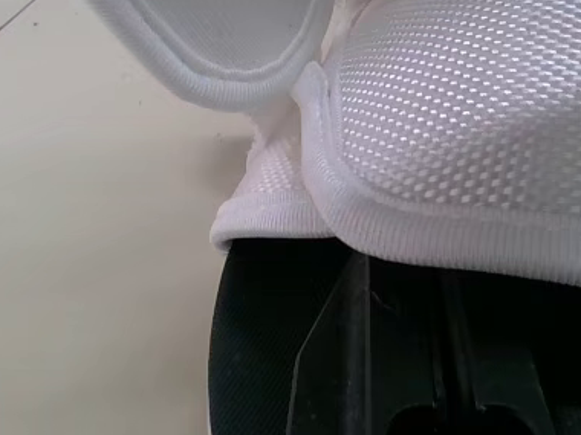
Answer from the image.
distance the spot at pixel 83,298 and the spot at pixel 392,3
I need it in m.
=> about 0.092m
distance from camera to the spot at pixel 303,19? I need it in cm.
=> about 10.1cm
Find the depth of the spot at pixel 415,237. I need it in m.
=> about 0.061m
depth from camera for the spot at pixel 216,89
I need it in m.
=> about 0.089m
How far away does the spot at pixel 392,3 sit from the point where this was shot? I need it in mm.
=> about 93mm
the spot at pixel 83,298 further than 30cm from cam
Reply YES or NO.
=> NO
